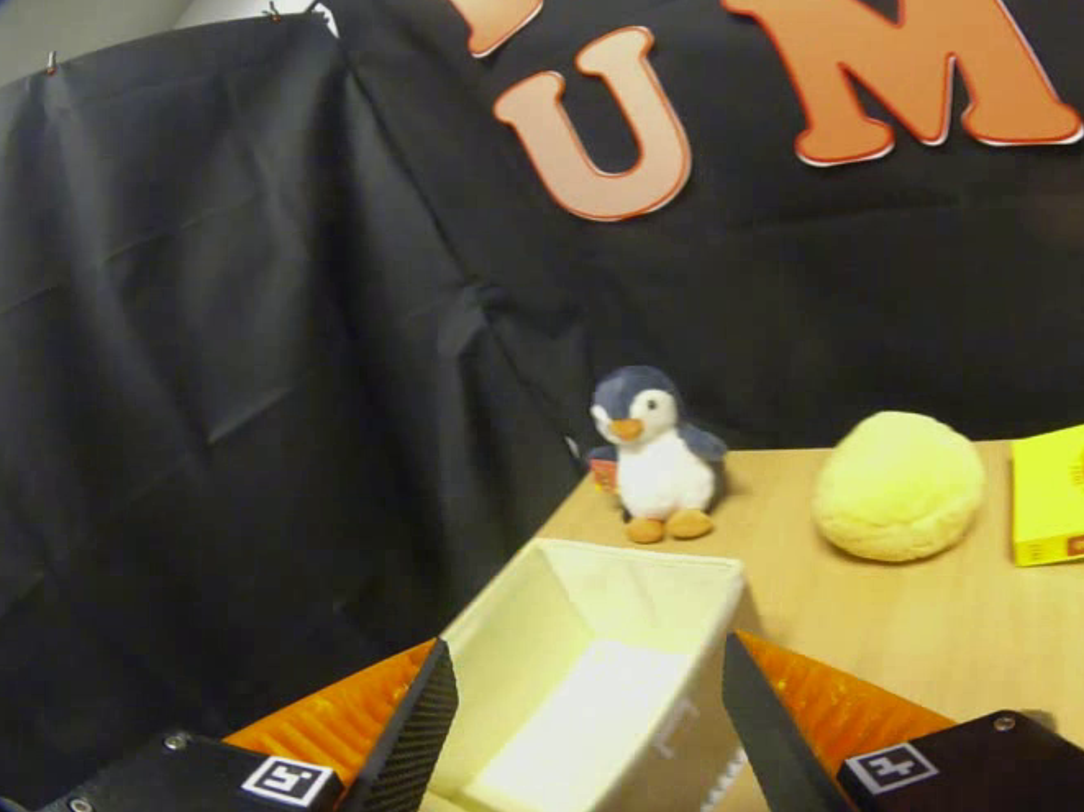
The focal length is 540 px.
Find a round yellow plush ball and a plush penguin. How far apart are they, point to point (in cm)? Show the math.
Round yellow plush ball: at (897, 484), depth ≈ 41.2 cm
Plush penguin: at (655, 453), depth ≈ 60.6 cm
Offset in the image plane ≈ 19.5 cm
Depth offset = 60.6 − 41.2 = 19.4 cm
Straight-line distance = √(offset in the image plane² + depth offset²) = √(19.5² + 19.4²) = 27.5 cm
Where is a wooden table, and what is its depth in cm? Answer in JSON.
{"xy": [996, 653], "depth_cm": 30.4}
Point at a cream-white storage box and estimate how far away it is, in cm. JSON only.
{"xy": [668, 586], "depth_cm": 37.1}
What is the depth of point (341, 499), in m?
0.881
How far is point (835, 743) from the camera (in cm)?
8.1
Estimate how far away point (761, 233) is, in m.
0.636
